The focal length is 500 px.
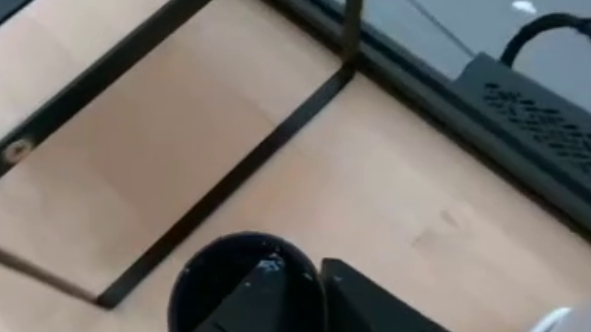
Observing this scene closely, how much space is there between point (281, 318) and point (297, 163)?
186 millimetres

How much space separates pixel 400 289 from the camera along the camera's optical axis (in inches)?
9.56

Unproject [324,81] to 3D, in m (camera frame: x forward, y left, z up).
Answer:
(0.276, -0.015, 0.046)

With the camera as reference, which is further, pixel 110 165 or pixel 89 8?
pixel 89 8

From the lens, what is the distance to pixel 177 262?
24.5cm

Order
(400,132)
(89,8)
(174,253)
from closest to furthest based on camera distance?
1. (174,253)
2. (400,132)
3. (89,8)

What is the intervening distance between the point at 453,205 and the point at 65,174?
0.203 m

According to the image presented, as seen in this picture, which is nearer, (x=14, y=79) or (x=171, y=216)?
(x=171, y=216)

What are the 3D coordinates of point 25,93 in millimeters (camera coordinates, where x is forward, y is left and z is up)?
(273, 154, 41)

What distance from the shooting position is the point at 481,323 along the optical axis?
0.239 meters

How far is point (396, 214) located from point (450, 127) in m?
0.054

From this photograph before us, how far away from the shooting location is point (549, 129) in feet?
0.833

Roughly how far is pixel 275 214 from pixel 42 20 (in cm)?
18.2

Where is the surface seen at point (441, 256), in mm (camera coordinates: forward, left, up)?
(248, -70, -45)

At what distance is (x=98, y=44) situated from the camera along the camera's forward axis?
0.928 ft

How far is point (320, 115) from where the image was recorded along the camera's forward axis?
271mm

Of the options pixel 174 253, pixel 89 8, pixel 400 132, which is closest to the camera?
pixel 174 253

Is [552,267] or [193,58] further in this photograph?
[193,58]

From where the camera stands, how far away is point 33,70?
0.911 ft

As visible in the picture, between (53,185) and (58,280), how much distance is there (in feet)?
0.168

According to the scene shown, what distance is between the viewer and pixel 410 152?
0.869 feet

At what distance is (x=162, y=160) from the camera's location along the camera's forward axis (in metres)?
0.262

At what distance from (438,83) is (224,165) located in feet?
0.389
